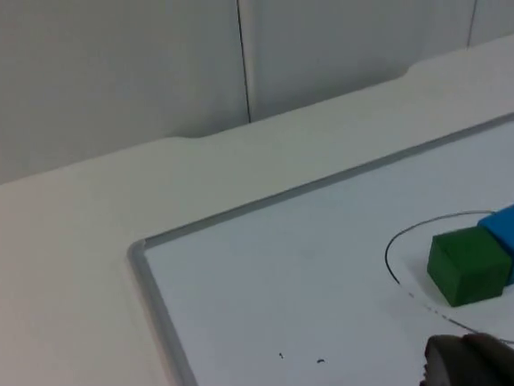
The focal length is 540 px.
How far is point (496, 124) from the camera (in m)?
0.70
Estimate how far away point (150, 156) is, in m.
0.73
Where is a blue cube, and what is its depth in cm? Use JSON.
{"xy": [507, 224], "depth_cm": 49.7}
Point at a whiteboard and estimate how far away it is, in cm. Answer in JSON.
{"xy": [290, 328], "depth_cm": 49.7}
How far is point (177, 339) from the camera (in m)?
0.50
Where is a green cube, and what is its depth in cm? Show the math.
Pixel: (469, 266)
Edges: (429, 275), (508, 255)
Size in pixels = √((508 - 429)² + (275 - 255)²) = 81 px
Physical size ≈ 7.1 cm
Depth = focal length · physical size / size in pixels = 540 · 7.1 / 81 = 47.3 cm
